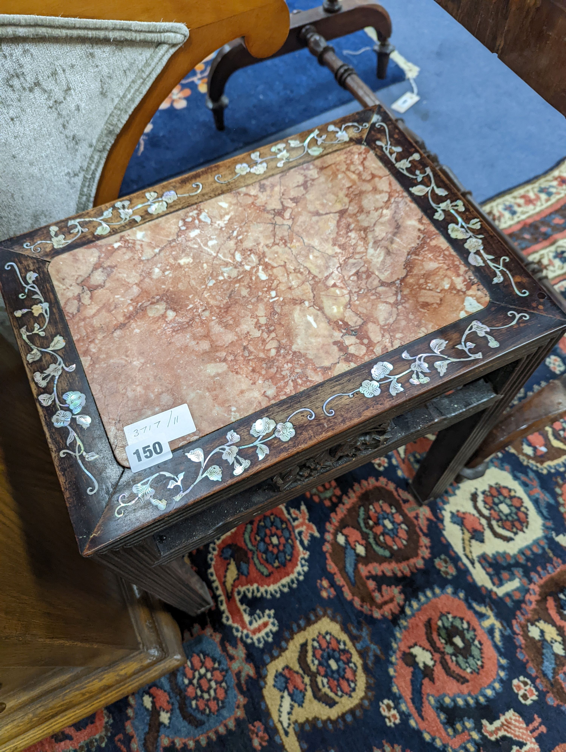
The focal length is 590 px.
length estimate for the paper auction tag seen at (161,425): 0.060 metres
the dark wood table leg seen at (161,577) width (real): 0.044 metres
longest extent of the rouge marble table top: 0.376 metres
true distance the rouge marble table top seen at (257,292) to the stand leg seen at (471,431): 0.284 metres
farthest of the paper auction tag seen at (161,425) and the stand leg seen at (471,431): The stand leg
